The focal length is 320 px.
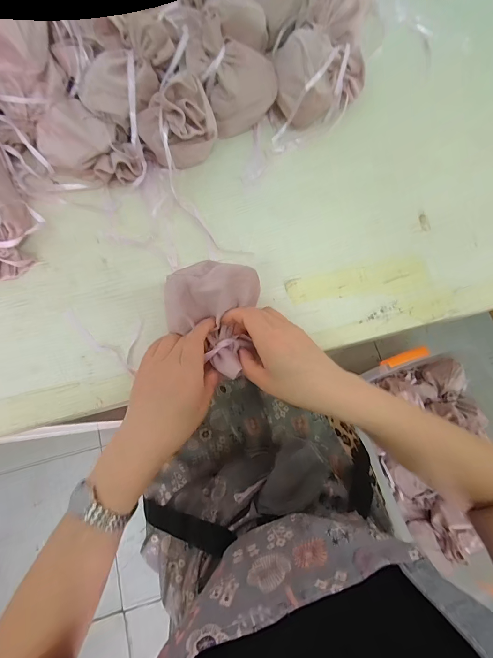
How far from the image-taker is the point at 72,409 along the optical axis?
1.136 feet

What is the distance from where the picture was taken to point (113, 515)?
0.887 feet

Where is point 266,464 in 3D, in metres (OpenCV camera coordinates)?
(0.032, 0.209, 0.491)

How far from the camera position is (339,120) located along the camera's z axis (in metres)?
0.458

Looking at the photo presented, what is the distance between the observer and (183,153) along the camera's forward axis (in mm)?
409

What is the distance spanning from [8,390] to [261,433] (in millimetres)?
369

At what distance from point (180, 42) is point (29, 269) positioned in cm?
33.6

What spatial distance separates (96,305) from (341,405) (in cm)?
29.9

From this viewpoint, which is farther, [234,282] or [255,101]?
[255,101]

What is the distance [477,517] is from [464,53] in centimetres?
63.3

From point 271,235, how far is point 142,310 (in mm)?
184

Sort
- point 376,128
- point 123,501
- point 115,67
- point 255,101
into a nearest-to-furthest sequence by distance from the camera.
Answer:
1. point 123,501
2. point 115,67
3. point 255,101
4. point 376,128

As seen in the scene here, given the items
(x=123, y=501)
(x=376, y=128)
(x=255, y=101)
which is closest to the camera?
(x=123, y=501)

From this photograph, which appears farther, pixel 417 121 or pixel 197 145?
pixel 417 121

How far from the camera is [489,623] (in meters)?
0.186

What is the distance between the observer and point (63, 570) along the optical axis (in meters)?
0.264

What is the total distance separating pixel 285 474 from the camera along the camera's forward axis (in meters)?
0.426

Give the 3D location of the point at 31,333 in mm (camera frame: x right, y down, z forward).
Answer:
(-254, 6, 374)

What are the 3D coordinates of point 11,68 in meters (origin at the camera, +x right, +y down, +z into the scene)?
(-0.279, -0.309, 0.376)

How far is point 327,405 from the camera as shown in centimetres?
29.0

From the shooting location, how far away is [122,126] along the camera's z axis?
40.5 centimetres

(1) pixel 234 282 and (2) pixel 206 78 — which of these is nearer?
(1) pixel 234 282

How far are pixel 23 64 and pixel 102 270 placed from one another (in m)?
0.246
